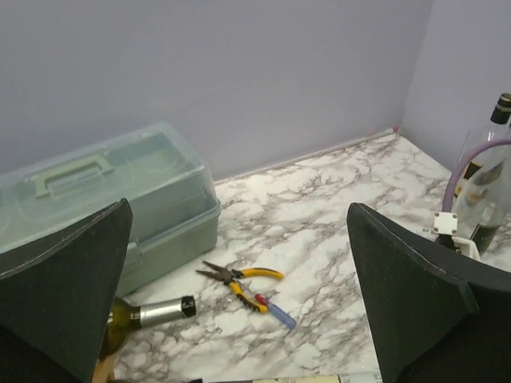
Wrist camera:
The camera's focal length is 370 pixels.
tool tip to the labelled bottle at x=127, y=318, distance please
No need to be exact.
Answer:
About 15 inches.
